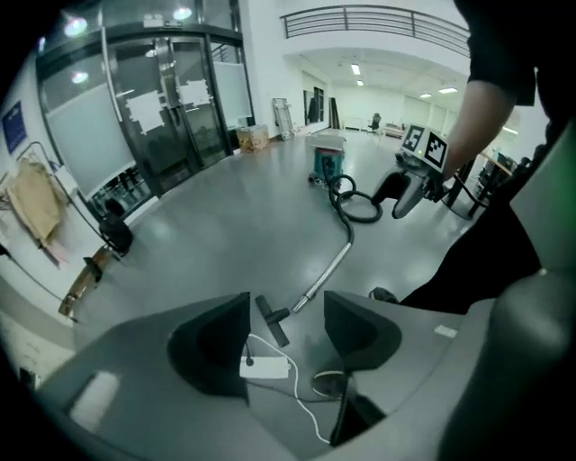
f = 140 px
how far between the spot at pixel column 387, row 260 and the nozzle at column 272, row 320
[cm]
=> 77.5 centimetres.
